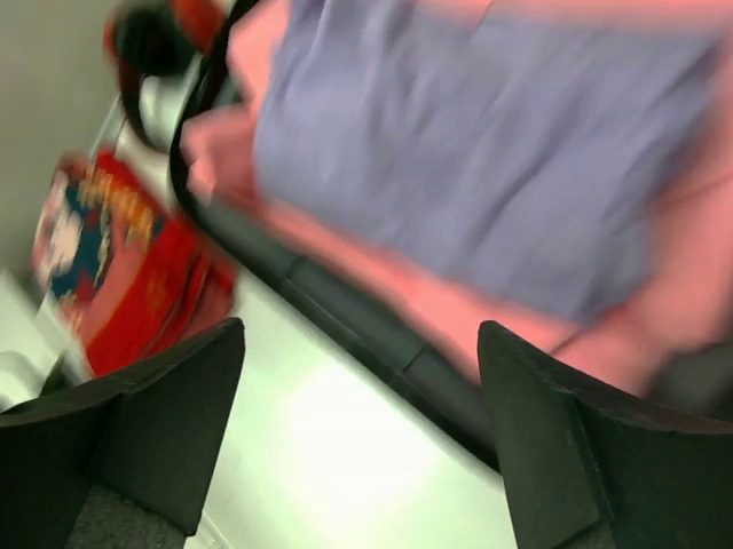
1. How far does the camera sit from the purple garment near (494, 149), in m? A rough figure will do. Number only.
0.25
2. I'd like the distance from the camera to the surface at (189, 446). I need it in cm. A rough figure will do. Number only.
11
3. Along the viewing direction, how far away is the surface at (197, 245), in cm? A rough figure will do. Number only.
45
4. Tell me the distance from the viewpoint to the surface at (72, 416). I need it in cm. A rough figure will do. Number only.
7
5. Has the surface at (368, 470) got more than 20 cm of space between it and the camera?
yep
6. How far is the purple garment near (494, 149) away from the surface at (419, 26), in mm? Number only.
92
